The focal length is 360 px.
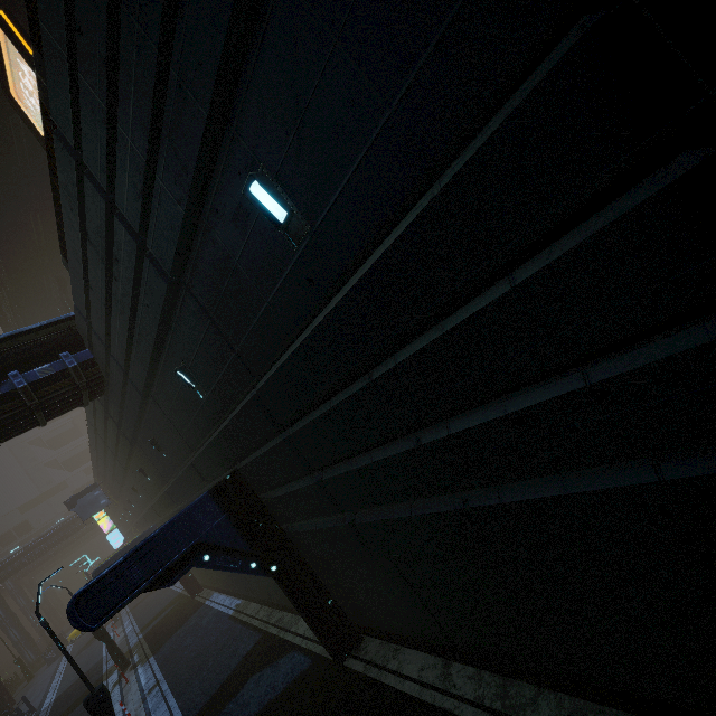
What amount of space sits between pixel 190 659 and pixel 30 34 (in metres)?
18.9

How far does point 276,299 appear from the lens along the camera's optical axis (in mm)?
5016

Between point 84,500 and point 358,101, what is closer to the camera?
point 358,101

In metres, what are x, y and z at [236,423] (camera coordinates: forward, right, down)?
(7.30, -2.48, 1.33)

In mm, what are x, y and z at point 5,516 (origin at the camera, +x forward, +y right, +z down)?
(71875, -70864, 31782)

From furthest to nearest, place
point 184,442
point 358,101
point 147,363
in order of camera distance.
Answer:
point 184,442, point 147,363, point 358,101

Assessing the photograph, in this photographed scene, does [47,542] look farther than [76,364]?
Yes

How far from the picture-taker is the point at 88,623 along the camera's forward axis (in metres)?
6.11

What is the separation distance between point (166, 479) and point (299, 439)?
39.9 ft

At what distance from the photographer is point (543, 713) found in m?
4.73

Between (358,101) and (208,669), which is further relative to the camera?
(208,669)

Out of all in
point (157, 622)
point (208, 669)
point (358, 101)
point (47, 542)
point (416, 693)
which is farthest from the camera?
point (47, 542)

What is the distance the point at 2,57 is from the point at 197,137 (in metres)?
11.7

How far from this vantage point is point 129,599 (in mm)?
6469

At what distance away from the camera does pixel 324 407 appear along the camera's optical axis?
5.18 metres

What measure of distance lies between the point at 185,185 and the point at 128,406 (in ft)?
34.1

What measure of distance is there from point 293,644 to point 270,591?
3.04m

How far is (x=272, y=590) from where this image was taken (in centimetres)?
1248

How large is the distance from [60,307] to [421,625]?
107ft

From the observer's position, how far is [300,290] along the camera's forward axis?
4633 mm

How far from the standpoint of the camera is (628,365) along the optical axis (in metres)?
2.56

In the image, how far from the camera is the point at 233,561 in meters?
7.75

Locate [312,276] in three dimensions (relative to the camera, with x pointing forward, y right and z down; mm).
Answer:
(4383, -555, -993)
